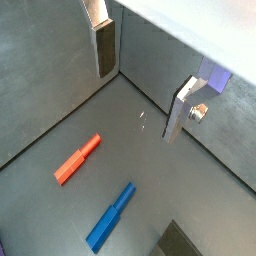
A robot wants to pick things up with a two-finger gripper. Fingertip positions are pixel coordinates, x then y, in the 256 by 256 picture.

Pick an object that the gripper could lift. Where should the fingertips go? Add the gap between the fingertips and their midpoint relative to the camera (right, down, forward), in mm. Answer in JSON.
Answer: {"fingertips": [[70, 149], [91, 170]], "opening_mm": 59, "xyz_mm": [-88, 46, 310]}

